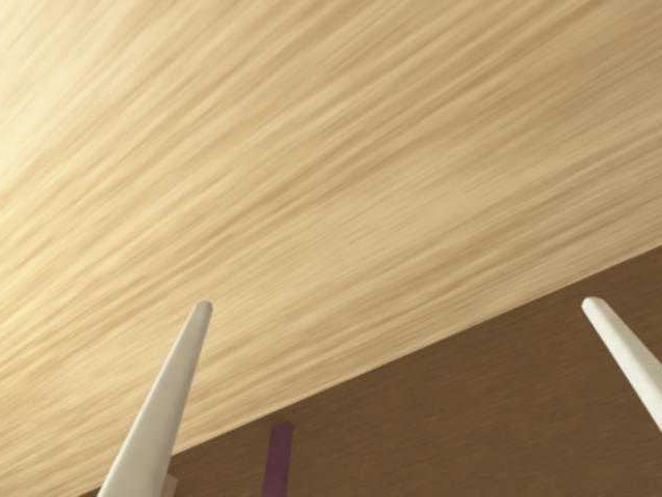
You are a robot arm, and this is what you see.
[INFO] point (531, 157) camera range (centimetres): 28.1
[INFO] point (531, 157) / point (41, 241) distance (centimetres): 35.8
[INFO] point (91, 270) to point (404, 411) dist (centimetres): 176.7
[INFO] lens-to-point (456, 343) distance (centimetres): 163.5
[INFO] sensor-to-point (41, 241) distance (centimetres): 32.8
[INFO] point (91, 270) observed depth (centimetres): 34.4
